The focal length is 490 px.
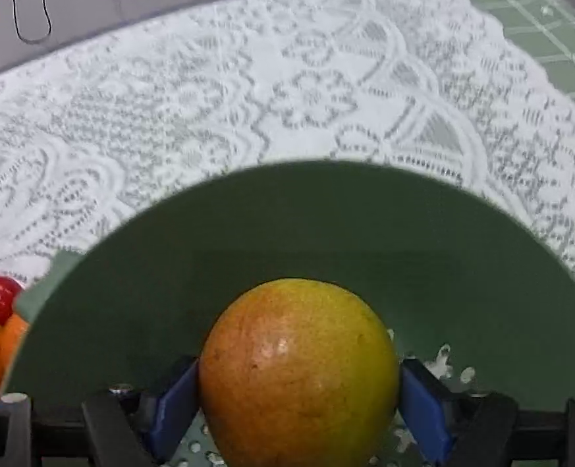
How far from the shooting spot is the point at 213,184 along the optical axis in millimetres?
183

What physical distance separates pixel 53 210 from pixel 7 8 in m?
1.406

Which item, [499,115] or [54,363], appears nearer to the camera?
[54,363]

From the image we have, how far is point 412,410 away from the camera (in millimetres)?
113

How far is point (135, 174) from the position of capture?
323 mm

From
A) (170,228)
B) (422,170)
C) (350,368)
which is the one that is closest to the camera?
(350,368)

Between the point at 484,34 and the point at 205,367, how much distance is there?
1.224 ft

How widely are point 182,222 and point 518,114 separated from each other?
24.3cm

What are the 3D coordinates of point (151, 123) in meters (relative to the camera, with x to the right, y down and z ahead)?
(-0.103, -0.083, 0.357)

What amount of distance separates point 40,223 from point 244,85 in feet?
0.596

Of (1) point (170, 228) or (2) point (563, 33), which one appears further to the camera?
(2) point (563, 33)

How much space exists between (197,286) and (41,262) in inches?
5.94

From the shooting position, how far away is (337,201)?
18.6 centimetres

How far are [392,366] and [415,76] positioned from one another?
0.274 m

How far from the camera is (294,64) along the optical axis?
37.6 cm

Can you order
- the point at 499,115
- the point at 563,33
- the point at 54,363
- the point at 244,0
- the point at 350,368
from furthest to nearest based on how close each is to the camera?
the point at 244,0 → the point at 563,33 → the point at 499,115 → the point at 54,363 → the point at 350,368

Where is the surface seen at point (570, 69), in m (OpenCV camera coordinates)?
(0.222, -0.132, 0.329)

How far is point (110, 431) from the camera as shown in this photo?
0.076 metres

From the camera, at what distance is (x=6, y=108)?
42.9 cm

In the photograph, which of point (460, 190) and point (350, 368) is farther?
point (460, 190)

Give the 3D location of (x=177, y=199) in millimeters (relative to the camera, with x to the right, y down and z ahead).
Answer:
(-41, -13, 181)

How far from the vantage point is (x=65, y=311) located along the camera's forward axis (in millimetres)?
167

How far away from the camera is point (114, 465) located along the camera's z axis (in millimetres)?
65
